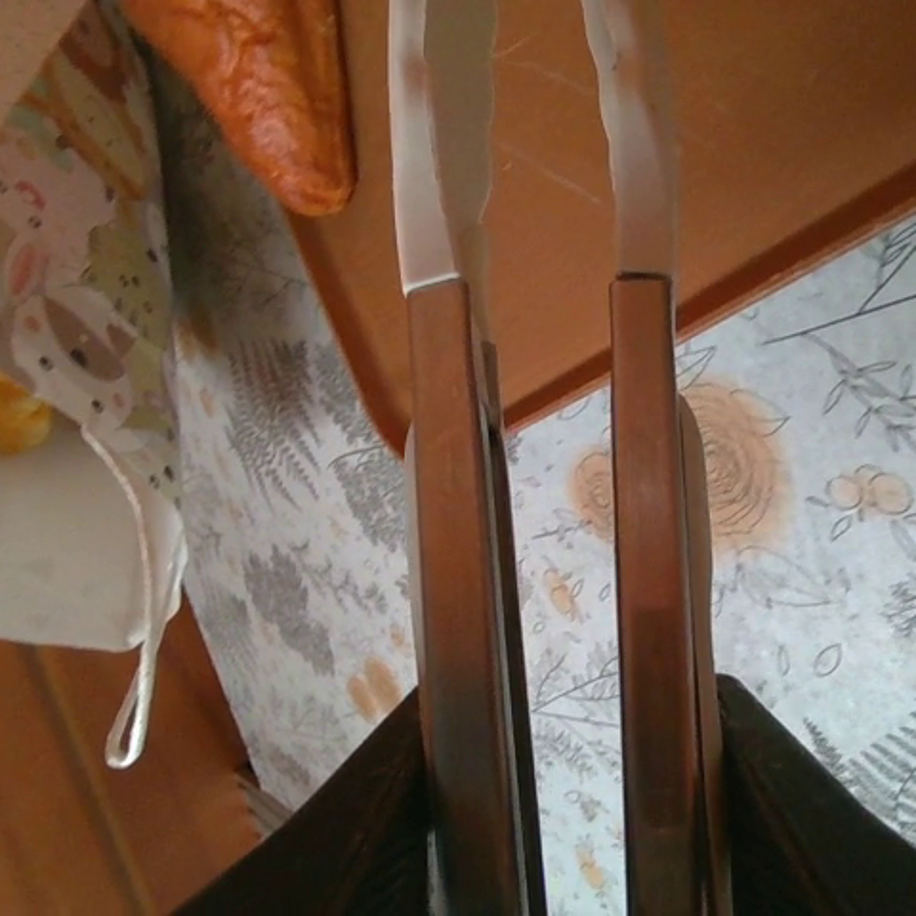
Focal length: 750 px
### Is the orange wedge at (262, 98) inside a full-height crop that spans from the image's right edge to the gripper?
No.

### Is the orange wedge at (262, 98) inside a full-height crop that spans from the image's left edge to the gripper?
Yes.

